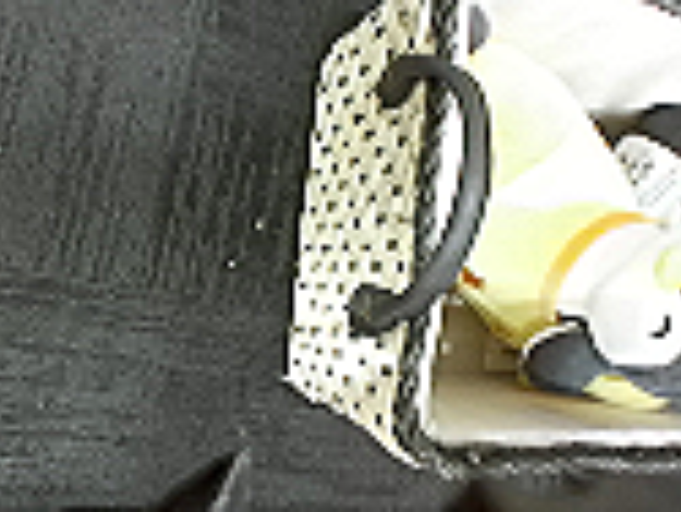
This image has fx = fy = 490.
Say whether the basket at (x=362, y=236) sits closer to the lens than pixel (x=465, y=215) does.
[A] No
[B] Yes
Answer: [A] No
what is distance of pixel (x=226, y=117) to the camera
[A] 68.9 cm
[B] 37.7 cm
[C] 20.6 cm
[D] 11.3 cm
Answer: [B] 37.7 cm
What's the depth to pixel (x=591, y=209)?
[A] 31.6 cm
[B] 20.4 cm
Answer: [A] 31.6 cm
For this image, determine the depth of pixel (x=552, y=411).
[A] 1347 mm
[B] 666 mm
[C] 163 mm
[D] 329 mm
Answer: [D] 329 mm
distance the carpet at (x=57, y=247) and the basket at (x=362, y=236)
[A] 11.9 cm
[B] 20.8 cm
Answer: [B] 20.8 cm
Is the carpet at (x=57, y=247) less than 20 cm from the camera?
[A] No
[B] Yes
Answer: [A] No
